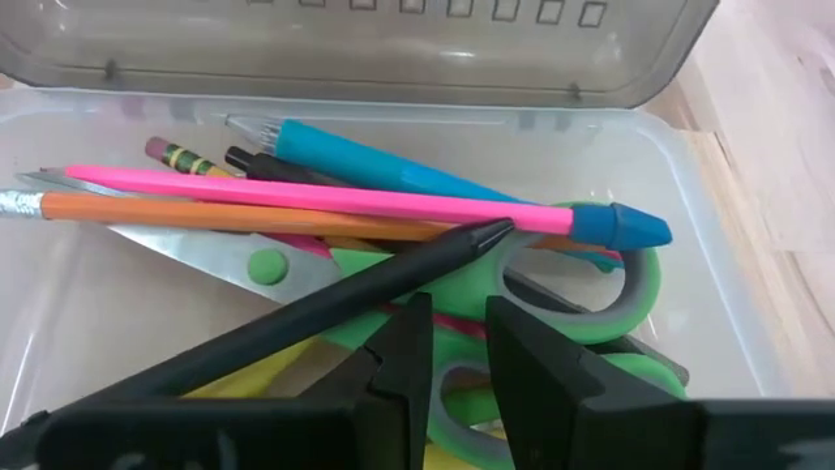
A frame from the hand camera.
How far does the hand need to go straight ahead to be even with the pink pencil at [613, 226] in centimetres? 1.5
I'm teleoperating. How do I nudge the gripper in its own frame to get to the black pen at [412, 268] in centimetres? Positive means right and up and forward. -1.2, 1.3, -0.1
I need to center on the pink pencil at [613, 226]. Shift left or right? right
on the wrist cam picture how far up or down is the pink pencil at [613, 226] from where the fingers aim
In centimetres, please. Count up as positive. 1.8
